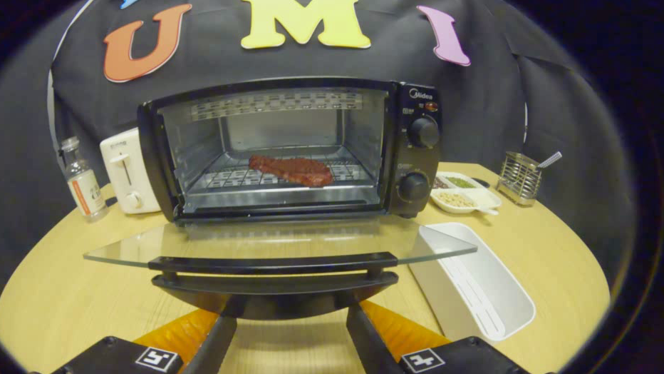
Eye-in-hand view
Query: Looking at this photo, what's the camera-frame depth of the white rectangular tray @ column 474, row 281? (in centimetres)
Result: The depth is 19.5 cm.
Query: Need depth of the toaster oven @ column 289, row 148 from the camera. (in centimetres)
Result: That's 44.1 cm.
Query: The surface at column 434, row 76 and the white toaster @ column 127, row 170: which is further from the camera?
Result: Looks like the surface at column 434, row 76.
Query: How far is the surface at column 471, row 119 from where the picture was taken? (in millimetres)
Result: Close to 664 mm.
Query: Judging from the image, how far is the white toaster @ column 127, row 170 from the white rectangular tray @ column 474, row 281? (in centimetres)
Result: I get 49.8 cm.
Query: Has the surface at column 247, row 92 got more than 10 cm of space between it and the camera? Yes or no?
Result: Yes.
